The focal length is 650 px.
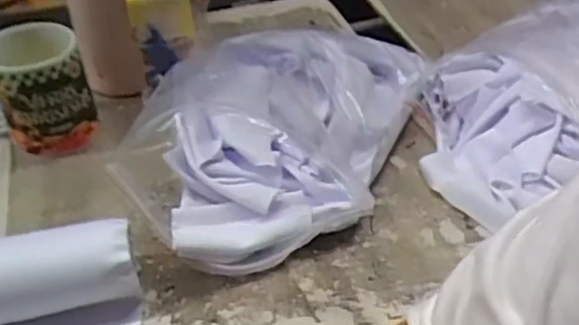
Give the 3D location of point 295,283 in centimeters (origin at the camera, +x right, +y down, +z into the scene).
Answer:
(0.5, 9.3, 50.0)

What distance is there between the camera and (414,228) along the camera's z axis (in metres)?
0.539

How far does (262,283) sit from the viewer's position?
0.499 meters

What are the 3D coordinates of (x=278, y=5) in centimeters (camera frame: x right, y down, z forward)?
(-1.3, -20.4, 85.6)

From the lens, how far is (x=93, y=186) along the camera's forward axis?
1.998 feet

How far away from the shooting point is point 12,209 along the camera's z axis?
58.5 cm

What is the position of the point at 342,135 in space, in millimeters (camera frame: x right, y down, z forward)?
(45, -22, 544)

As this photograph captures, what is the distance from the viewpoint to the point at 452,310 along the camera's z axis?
0.297 m

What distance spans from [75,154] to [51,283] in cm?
20.6

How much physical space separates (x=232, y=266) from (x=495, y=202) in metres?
0.233

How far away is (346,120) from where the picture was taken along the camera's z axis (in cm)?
55.5

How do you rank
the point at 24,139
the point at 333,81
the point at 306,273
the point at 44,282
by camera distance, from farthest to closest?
the point at 24,139 > the point at 333,81 > the point at 306,273 > the point at 44,282

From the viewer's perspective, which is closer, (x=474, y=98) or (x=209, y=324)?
(x=209, y=324)

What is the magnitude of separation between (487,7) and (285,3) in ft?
0.930

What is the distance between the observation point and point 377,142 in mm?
575

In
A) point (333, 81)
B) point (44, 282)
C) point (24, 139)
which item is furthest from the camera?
point (24, 139)

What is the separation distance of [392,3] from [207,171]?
18.00 inches

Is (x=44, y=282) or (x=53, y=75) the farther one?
(x=53, y=75)

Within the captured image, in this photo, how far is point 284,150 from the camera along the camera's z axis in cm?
52.5

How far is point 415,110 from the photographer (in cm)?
63.6

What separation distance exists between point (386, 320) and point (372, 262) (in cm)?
5.7

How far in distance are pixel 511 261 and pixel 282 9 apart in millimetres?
632
